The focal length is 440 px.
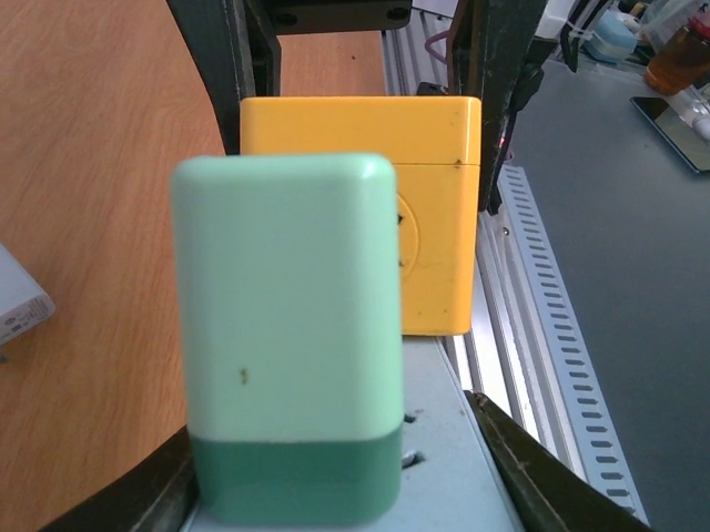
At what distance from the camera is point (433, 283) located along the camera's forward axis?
0.352 ft

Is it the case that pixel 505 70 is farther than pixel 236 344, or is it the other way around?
pixel 505 70

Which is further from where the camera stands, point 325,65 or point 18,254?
point 325,65

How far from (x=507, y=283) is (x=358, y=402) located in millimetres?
369

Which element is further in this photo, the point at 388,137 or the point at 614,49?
the point at 614,49

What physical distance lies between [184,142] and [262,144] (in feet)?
1.072

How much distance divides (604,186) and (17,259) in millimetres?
597

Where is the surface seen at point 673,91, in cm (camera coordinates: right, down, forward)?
(54.5, -29.0, 72.7)

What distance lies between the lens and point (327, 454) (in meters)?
0.062

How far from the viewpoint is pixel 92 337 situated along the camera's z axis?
27.9cm

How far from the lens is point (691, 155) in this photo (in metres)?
0.623

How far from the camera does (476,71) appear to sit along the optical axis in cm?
11.2

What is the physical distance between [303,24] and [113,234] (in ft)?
0.788

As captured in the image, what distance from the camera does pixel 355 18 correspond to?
156mm

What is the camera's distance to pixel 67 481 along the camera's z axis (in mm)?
234

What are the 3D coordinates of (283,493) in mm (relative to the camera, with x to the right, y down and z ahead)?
(-10, 34, 63)

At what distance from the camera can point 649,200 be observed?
540mm

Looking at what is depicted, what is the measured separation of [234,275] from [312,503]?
0.116 feet

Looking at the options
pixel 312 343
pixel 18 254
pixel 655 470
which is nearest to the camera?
pixel 312 343

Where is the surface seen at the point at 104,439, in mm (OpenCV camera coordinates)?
(-143, 103, 250)

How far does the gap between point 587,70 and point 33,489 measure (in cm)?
85.9

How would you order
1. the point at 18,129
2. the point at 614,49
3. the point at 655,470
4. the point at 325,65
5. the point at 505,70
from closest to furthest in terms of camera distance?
the point at 505,70
the point at 655,470
the point at 18,129
the point at 325,65
the point at 614,49

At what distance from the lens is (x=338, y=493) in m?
0.063
